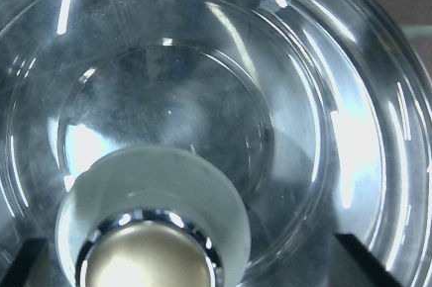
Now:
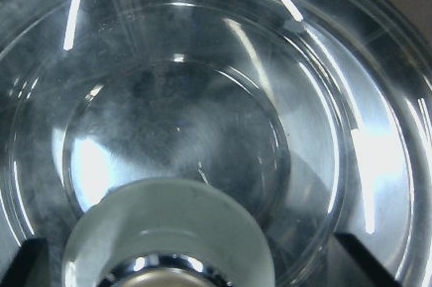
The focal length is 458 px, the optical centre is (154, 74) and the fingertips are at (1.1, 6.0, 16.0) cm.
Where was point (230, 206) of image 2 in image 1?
[209, 170]
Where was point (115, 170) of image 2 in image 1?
[107, 149]
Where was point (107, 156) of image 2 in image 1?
[101, 137]
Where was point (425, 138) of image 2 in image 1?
[398, 120]
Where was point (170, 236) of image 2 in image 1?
[154, 197]
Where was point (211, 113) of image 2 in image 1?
[199, 94]
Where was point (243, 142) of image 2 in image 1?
[229, 121]
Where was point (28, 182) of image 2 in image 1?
[23, 150]
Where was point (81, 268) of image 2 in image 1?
[72, 229]
